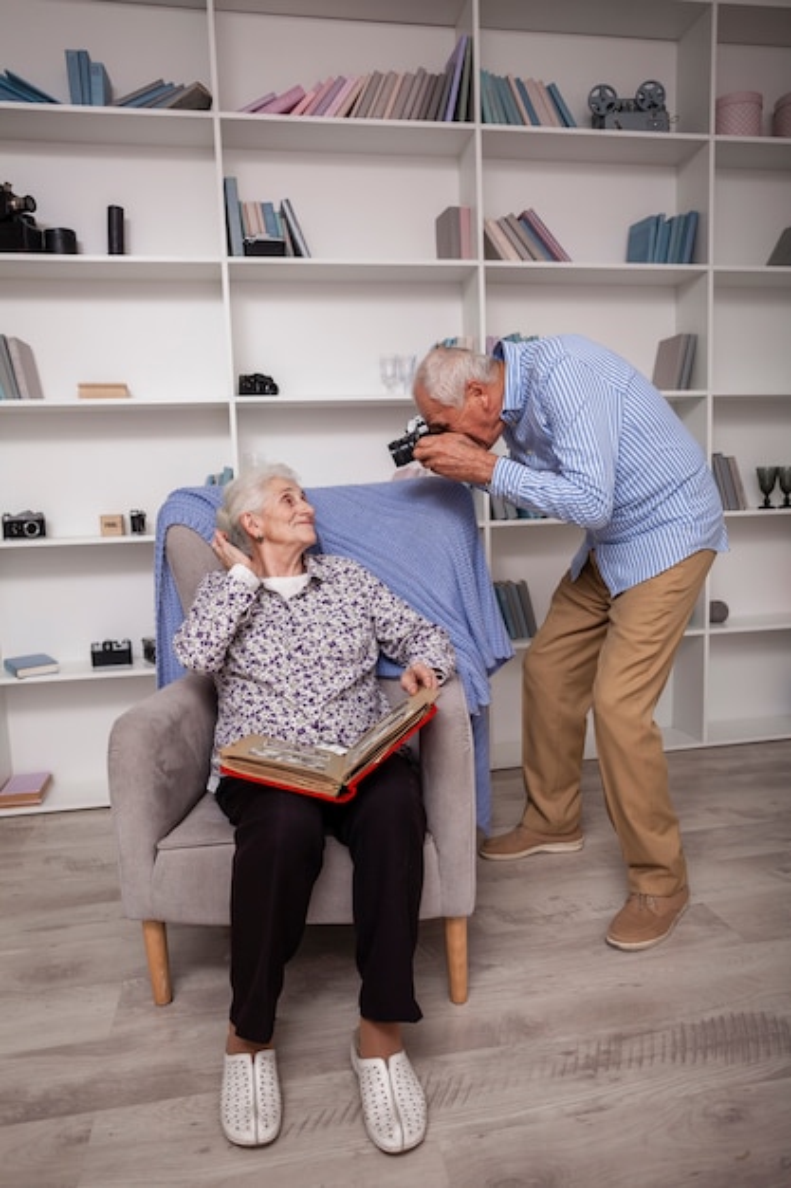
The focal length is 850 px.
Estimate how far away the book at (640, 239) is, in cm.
310.2
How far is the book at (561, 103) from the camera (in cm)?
291.4
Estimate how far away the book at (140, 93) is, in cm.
261.1
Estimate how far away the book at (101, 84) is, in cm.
260.4
